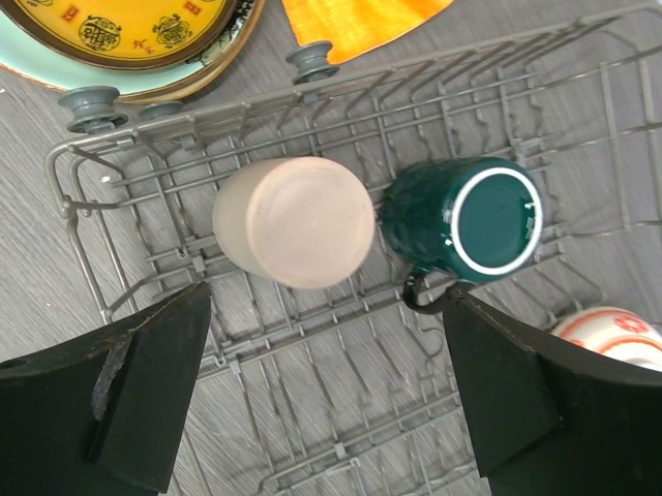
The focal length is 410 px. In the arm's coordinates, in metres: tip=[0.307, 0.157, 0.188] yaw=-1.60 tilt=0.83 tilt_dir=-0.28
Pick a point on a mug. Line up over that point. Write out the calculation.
Mug: pixel (462, 217)
Where the gripper would land: (305, 281)
Error right in the image ≈ 0.108 m
Error up in the image ≈ 0.030 m
Image right, in the arm's axes = (cos(yaw), sin(yaw)) = (cos(-1.60), sin(-1.60)) = (-0.029, -1.000)
Image up, in the arm's axes = (-sin(yaw), cos(yaw)) = (1.000, -0.029)
Move = error right × image right + error up × image up = 0.108 × (-0.029, -1.000) + 0.030 × (1.000, -0.029) = (0.027, -0.109) m
New position = tip + move = (0.307, 0.157) + (0.027, -0.109) = (0.334, 0.048) m
Length of the move = √(0.027² + (-0.109)²) = 0.112 m
Lined up before the move (within 0.02 m)? 0.112 ≥ 0.02, so no
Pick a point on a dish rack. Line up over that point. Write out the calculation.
Dish rack: pixel (327, 390)
Where the gripper would land: (305, 281)
Error right in the image ≈ 0.048 m
Error up in the image ≈ -0.117 m
Image right, in the arm's axes = (cos(yaw), sin(yaw)) = (cos(-1.60), sin(-1.60)) = (-0.029, -1.000)
Image up, in the arm's axes = (-sin(yaw), cos(yaw)) = (1.000, -0.029)
Move = error right × image right + error up × image up = 0.048 × (-0.029, -1.000) + (-0.117) × (1.000, -0.029) = (-0.118, -0.045) m
New position = tip + move = (0.307, 0.157) + (-0.118, -0.045) = (0.189, 0.112) m
Length of the move = √((-0.118)² + (-0.045)²) = 0.126 m
Lined up before the move (within 0.02 m)? 0.126 ≥ 0.02, so no
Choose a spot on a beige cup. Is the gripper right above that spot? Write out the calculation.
Beige cup: pixel (293, 217)
Where the gripper would land: (305, 281)
Error right in the image ≈ -0.006 m
Error up in the image ≈ 0.029 m
Image right, in the arm's axes = (cos(yaw), sin(yaw)) = (cos(-1.60), sin(-1.60)) = (-0.029, -1.000)
Image up, in the arm's axes = (-sin(yaw), cos(yaw)) = (1.000, -0.029)
Move = error right × image right + error up × image up = -0.006 × (-0.029, -1.000) + 0.029 × (1.000, -0.029) = (0.029, 0.005) m
New position = tip + move = (0.307, 0.157) + (0.029, 0.005) = (0.336, 0.162) m
Length of the move = √(0.029² + 0.005²) = 0.029 m
Lined up (within 0.02 m)? 0.029 ≥ 0.02, so no
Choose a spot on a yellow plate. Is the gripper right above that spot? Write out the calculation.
Yellow plate: pixel (118, 33)
Where the gripper would land: (305, 281)
Error right in the image ≈ -0.098 m
Error up in the image ≈ 0.144 m
Image right, in the arm's axes = (cos(yaw), sin(yaw)) = (cos(-1.60), sin(-1.60)) = (-0.029, -1.000)
Image up, in the arm's axes = (-sin(yaw), cos(yaw)) = (1.000, -0.029)
Move = error right × image right + error up × image up = -0.098 × (-0.029, -1.000) + 0.144 × (1.000, -0.029) = (0.147, 0.094) m
New position = tip + move = (0.307, 0.157) + (0.147, 0.094) = (0.454, 0.251) m
Length of the move = √(0.147² + 0.094²) = 0.174 m
Lined up (within 0.02 m)? 0.174 ≥ 0.02, so no
